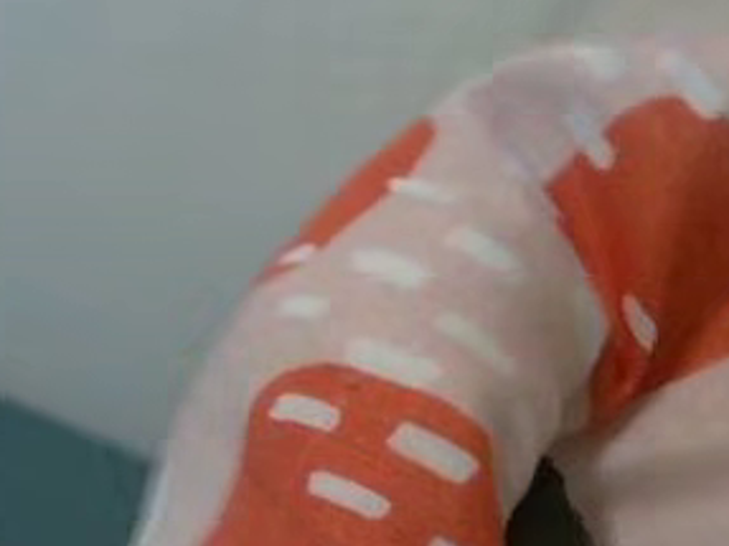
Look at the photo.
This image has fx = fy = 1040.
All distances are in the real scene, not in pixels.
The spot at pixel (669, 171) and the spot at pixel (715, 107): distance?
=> 0.8 centimeters.
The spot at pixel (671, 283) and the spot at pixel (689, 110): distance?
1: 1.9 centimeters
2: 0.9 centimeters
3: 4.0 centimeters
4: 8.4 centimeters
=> 1
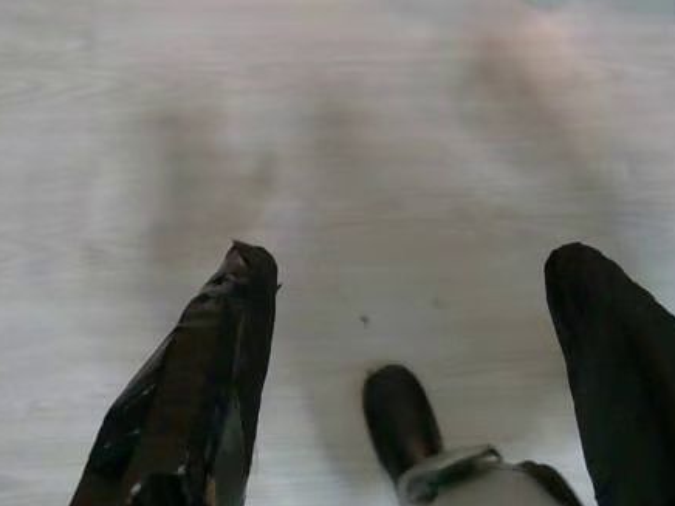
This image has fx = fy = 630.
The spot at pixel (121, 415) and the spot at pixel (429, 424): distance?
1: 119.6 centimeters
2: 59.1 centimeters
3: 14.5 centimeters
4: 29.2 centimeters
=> 2
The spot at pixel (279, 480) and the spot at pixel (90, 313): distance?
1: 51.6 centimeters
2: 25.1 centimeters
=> 2
